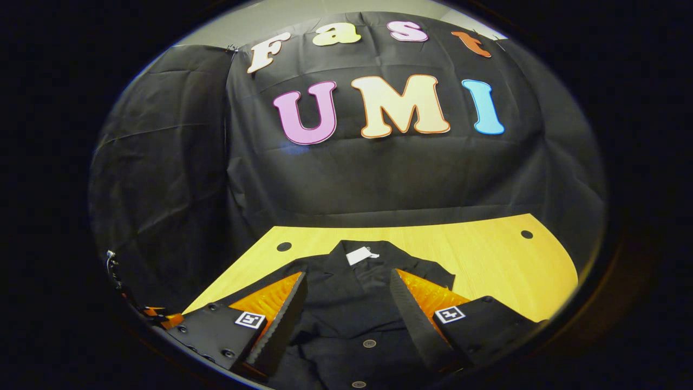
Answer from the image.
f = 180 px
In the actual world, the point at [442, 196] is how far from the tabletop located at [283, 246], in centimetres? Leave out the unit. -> 65
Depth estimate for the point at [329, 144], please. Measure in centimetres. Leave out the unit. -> 66
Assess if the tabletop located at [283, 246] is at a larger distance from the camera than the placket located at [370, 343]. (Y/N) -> Y
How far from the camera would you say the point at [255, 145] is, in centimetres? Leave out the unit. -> 72
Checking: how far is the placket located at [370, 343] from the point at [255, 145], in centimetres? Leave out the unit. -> 91
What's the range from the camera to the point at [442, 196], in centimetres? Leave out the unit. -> 66
